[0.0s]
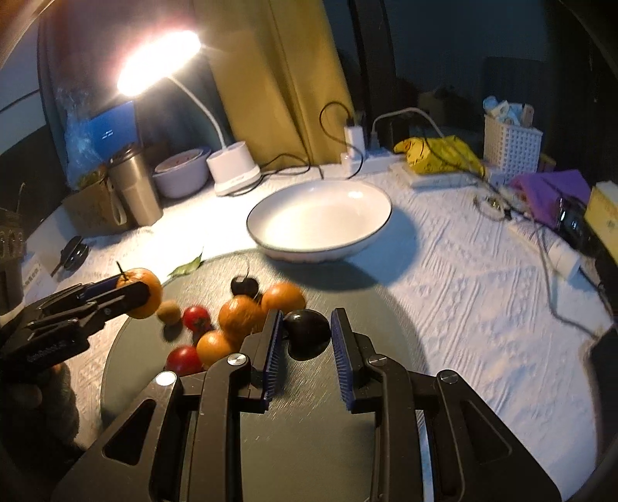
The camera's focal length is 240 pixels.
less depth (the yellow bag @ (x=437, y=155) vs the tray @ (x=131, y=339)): the tray
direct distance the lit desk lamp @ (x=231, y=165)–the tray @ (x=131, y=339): 38.0 cm
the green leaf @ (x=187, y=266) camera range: 28.6 cm
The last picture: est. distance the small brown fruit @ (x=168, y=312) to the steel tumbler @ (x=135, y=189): 29.9 cm
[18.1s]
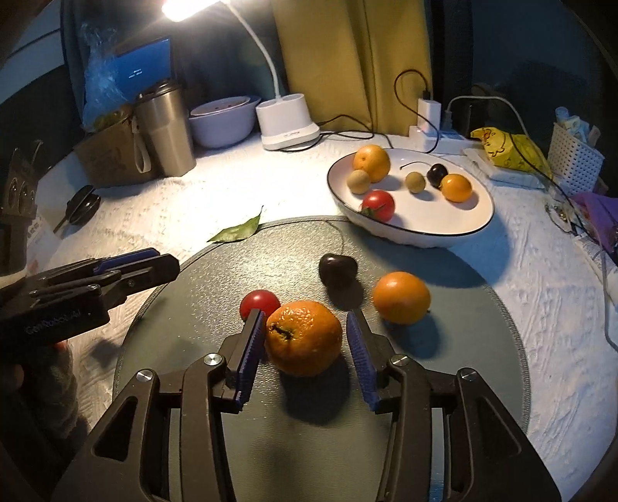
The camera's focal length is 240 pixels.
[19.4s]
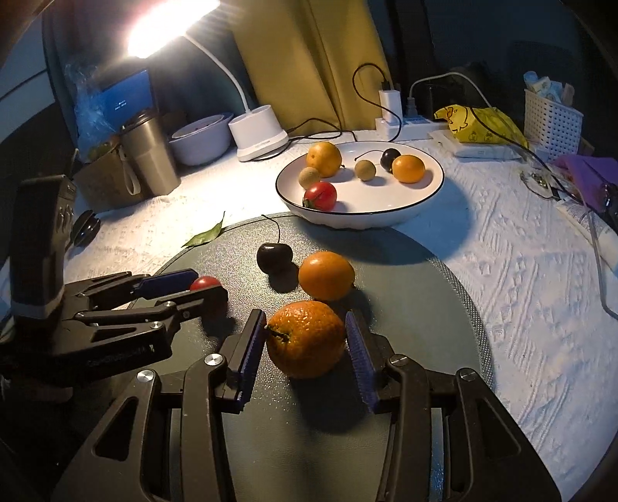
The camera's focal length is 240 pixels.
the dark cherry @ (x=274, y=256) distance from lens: 17.9 cm
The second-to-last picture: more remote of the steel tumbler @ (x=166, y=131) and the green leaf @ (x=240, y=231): the steel tumbler
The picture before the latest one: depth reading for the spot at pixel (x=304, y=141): 38.4 cm
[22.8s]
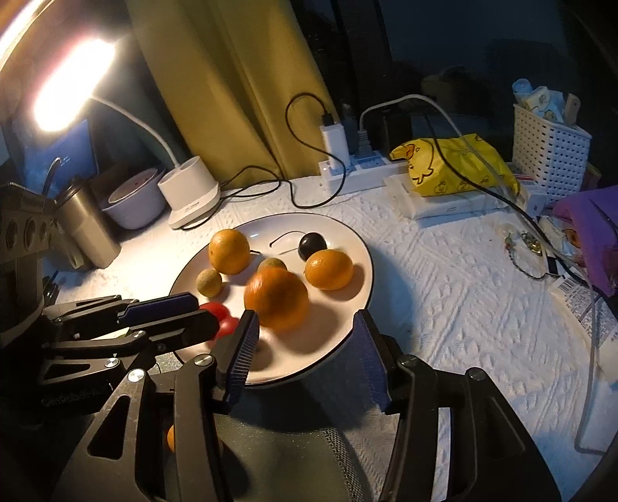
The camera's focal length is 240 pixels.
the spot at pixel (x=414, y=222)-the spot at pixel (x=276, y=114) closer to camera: the spot at pixel (x=414, y=222)
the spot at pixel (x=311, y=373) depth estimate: 14.6 cm
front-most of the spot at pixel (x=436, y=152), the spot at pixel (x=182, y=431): the spot at pixel (x=182, y=431)
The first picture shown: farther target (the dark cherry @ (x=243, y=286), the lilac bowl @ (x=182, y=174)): the lilac bowl
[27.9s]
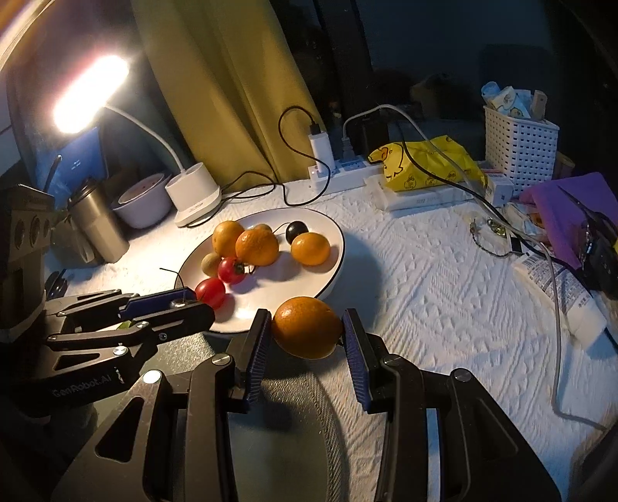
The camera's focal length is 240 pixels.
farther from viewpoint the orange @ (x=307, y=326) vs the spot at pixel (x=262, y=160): the spot at pixel (x=262, y=160)
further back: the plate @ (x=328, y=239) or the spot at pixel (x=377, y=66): the spot at pixel (x=377, y=66)
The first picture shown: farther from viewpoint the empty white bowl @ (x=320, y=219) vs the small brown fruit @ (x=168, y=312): the empty white bowl
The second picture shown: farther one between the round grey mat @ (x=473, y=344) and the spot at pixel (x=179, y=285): the spot at pixel (x=179, y=285)
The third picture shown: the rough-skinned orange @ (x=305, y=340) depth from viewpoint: 10.7 cm
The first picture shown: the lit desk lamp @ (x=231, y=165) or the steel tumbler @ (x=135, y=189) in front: the steel tumbler
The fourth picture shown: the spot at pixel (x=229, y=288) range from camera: 21.5 cm
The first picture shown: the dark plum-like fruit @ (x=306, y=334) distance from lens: 11.7 cm
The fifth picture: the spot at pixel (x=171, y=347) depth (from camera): 19.5 cm
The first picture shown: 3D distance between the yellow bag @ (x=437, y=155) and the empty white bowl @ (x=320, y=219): 20.6 cm
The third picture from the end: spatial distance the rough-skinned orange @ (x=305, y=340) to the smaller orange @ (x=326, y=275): 4.9 cm
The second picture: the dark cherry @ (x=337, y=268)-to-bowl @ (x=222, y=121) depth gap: 18.8 cm
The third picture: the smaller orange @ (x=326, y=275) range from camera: 14.5 cm
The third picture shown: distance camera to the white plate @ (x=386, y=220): 17.7 cm
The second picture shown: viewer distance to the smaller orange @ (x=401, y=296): 13.0 cm
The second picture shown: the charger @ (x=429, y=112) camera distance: 30.2 cm
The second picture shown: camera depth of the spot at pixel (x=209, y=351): 14.7 cm
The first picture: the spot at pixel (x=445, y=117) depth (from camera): 44.0 cm
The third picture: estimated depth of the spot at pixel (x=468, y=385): 5.7 cm
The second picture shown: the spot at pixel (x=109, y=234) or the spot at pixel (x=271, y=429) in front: the spot at pixel (x=271, y=429)
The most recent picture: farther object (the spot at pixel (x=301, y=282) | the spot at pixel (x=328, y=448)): the spot at pixel (x=301, y=282)
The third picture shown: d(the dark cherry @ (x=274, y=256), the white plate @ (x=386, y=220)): 9.1 cm
